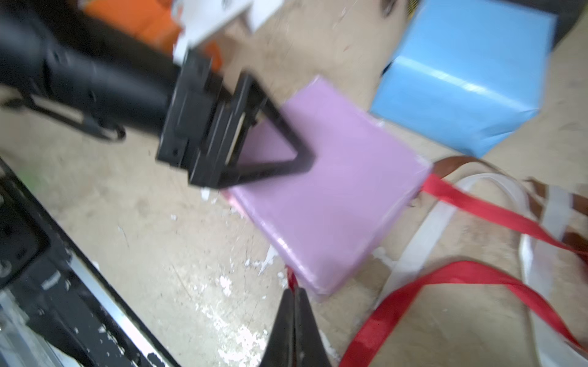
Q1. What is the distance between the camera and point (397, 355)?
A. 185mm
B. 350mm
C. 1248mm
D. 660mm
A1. A. 185mm

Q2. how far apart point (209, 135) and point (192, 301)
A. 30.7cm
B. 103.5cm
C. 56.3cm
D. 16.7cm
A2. D. 16.7cm

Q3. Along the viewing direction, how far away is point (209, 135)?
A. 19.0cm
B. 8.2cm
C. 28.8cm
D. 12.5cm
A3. D. 12.5cm

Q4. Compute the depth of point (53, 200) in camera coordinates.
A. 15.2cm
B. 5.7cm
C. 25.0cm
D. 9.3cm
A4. C. 25.0cm

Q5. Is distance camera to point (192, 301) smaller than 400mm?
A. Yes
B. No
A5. A. Yes

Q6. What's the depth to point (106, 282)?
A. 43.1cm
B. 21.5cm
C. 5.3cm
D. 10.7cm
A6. B. 21.5cm

